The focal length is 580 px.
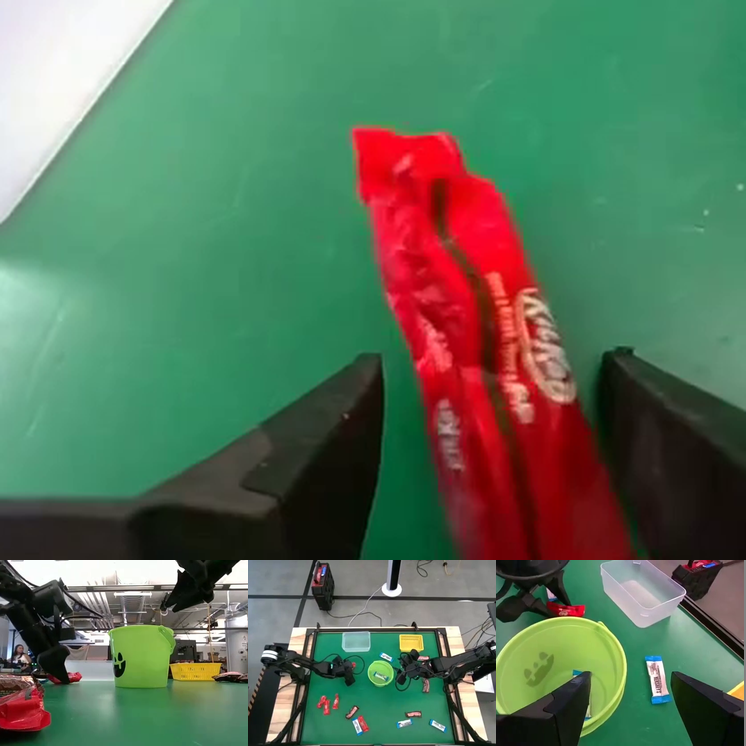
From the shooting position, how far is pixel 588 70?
0.406 feet

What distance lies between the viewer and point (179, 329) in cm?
13.6

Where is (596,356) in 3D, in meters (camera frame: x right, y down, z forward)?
(0.044, 0.015, 0.109)

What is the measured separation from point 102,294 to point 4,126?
52 millimetres

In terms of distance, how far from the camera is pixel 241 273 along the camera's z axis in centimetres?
13.5

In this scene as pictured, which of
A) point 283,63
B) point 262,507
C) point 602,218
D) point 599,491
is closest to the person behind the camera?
point 262,507

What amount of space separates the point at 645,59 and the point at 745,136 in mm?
27

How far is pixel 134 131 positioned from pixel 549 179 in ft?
0.34

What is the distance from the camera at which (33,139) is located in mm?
156

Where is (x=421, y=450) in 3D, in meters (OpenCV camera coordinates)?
(0.010, 0.034, 0.114)

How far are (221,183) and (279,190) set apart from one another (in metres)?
0.02

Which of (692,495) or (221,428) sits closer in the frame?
(692,495)

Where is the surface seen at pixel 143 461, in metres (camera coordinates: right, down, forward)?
(-0.049, 0.039, 0.131)

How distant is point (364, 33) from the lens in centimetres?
14.3

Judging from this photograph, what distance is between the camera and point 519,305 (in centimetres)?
9.4

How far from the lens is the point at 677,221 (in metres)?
0.11

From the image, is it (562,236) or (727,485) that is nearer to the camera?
(727,485)

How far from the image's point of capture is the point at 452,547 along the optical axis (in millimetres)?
108

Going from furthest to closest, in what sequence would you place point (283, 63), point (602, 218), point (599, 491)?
point (283, 63), point (602, 218), point (599, 491)

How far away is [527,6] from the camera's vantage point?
0.433 ft

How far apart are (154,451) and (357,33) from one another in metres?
0.11

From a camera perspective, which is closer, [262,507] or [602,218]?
[262,507]

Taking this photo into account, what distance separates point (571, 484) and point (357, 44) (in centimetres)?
11.1
